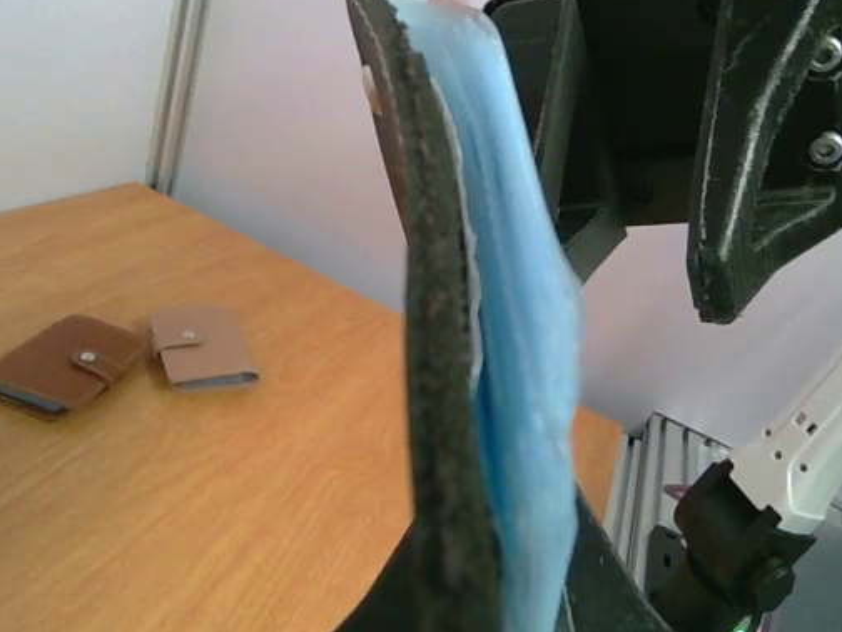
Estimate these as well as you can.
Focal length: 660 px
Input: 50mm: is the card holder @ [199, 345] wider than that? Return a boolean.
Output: true
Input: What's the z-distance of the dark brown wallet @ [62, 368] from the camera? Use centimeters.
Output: 50.9cm
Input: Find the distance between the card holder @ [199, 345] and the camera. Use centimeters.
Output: 59.1cm
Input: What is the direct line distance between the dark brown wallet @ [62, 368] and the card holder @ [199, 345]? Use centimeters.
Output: 10.9cm
